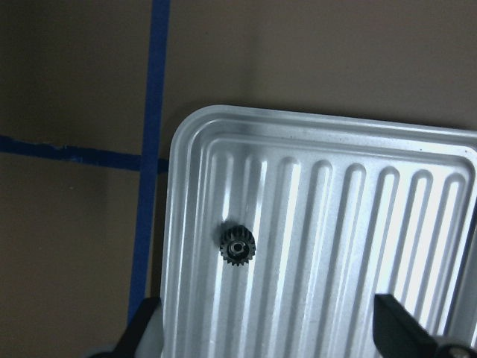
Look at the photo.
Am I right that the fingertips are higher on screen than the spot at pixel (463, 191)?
no
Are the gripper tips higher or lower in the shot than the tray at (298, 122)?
lower
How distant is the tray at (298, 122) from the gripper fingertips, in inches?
4.0 in
